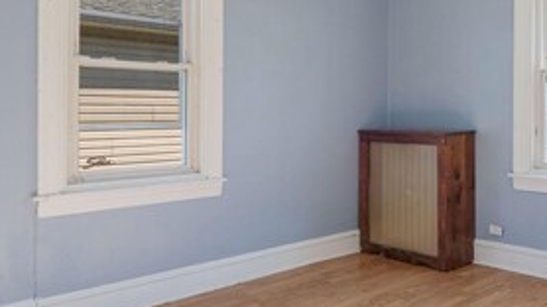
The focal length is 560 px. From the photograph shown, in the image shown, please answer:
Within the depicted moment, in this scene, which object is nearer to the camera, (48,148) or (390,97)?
(48,148)

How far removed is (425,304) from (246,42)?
6.74 ft

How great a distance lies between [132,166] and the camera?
3532 mm

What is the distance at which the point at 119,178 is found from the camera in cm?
348

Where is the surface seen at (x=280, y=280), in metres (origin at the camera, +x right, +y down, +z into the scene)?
(0.08, 0.86, 3.85)

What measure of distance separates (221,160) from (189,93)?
0.47 meters

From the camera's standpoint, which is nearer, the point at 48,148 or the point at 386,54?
the point at 48,148

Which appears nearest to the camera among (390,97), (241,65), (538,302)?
(538,302)

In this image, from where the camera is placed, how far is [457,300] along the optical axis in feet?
10.6

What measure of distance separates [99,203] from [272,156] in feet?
3.92

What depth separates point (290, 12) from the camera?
4.04m

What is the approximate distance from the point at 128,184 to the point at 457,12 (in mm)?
2601

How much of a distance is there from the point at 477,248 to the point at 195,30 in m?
2.51

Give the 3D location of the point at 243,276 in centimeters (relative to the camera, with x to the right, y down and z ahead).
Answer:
(-17, 82, 384)

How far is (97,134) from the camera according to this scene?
341cm

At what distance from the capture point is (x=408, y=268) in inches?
156

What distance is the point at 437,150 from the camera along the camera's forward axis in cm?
381

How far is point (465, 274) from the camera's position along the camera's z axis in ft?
12.2

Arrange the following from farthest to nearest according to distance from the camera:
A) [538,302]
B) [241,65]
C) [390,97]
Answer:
[390,97] > [241,65] > [538,302]

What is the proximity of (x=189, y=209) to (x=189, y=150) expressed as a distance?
38 cm

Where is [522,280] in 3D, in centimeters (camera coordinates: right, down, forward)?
(168, 86, 351)

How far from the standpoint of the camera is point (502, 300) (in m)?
3.17
